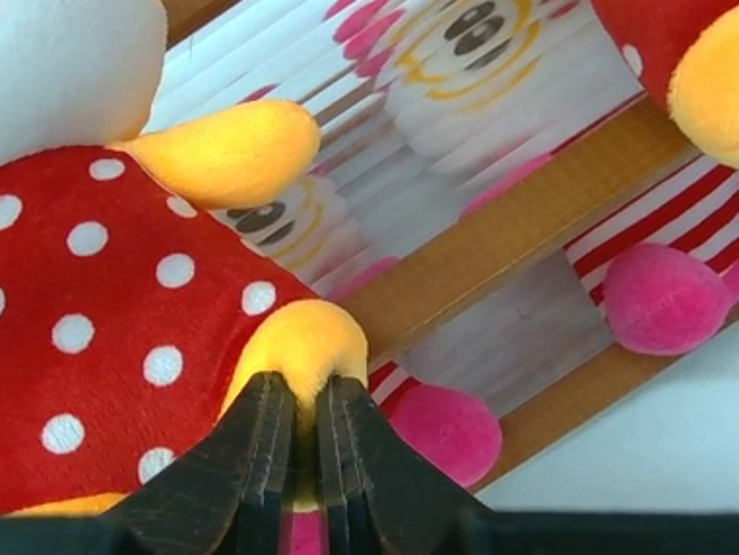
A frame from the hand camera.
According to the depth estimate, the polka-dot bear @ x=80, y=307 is 155 mm from the camera.
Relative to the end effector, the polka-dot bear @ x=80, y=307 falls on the left.
